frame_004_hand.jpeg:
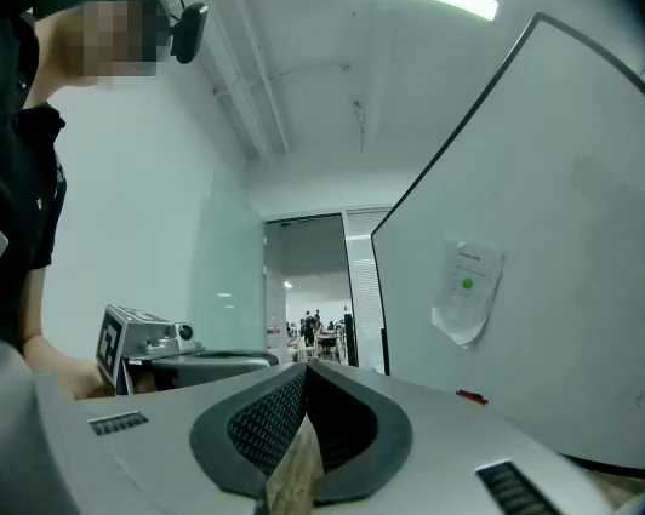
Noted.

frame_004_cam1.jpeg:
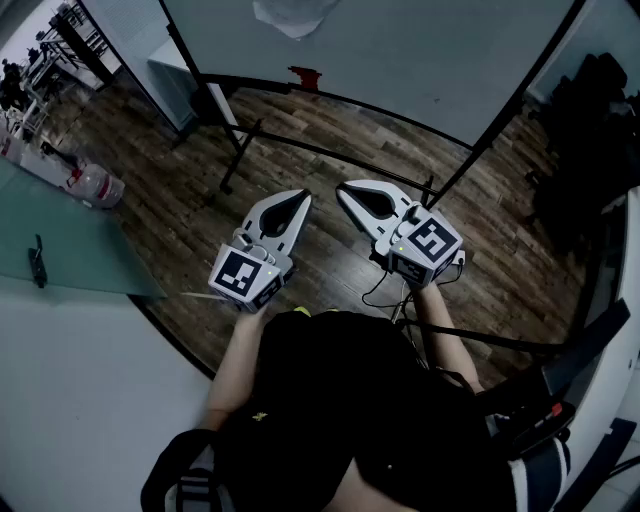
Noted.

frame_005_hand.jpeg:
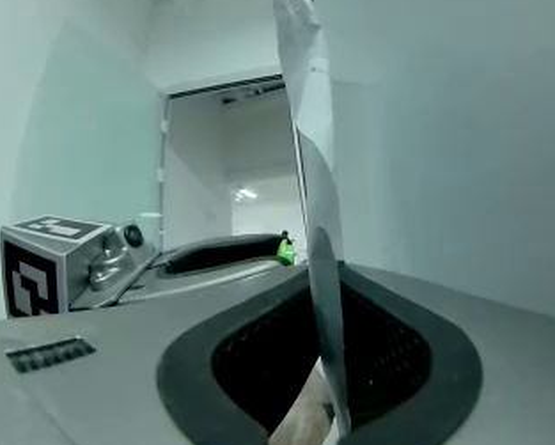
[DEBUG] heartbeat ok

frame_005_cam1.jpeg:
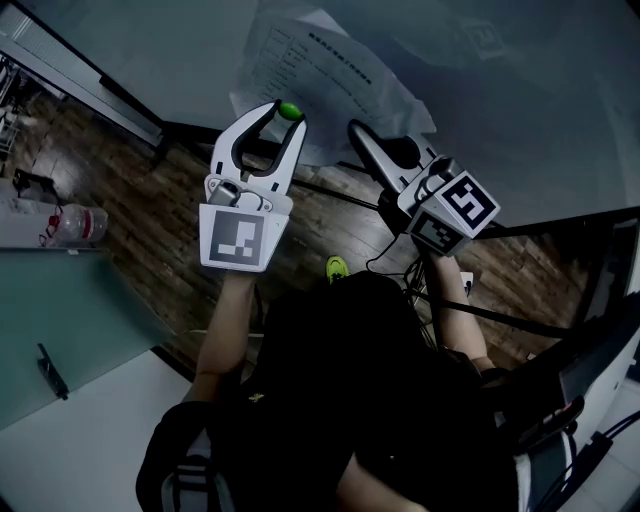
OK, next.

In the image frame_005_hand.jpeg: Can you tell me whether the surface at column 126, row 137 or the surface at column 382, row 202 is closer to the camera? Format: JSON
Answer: {"estimate": "surface at column 382, row 202"}
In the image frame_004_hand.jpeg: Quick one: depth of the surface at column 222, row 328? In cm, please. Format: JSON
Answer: {"estimate_cm": 112}
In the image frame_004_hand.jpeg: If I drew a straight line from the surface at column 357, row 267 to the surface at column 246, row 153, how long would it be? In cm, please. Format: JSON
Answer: {"estimate_cm": 212}
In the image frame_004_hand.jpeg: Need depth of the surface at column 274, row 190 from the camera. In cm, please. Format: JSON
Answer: {"estimate_cm": 210}
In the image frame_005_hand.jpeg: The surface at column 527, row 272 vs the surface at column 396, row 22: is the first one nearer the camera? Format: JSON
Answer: {"estimate": true}
